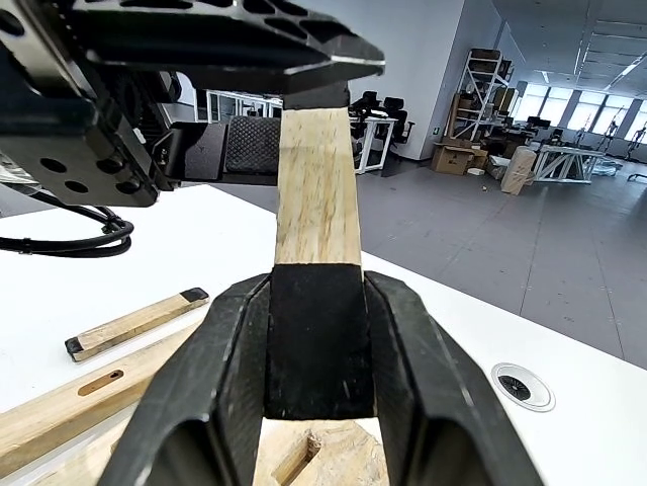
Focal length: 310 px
Question: Between pixel (61, 400) and pixel (602, 366), which is further from where the shot was taken?
Answer: pixel (602, 366)

Question: Locate a leg and estimate the distance from the camera (millimeters).
Answer: (316, 193), 111 mm

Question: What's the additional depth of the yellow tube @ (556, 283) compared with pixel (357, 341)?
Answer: I can't spot any yellow tube.

